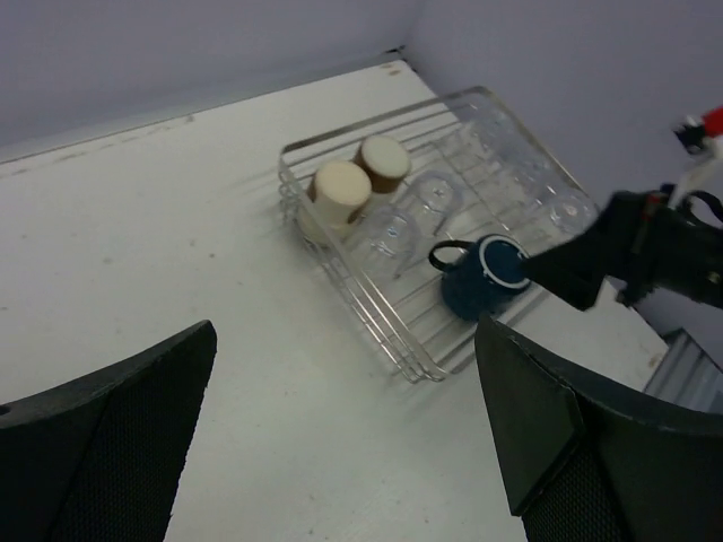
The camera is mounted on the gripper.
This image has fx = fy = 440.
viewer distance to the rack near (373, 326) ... 54.3 cm.
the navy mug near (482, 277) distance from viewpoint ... 51.3 cm.
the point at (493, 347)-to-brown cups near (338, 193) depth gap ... 34.9 cm.
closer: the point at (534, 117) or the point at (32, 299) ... The point at (32, 299).
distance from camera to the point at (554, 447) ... 9.1 cm.
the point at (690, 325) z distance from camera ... 73.8 cm.
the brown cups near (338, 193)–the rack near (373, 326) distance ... 17.0 cm.
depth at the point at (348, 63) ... 81.1 cm.
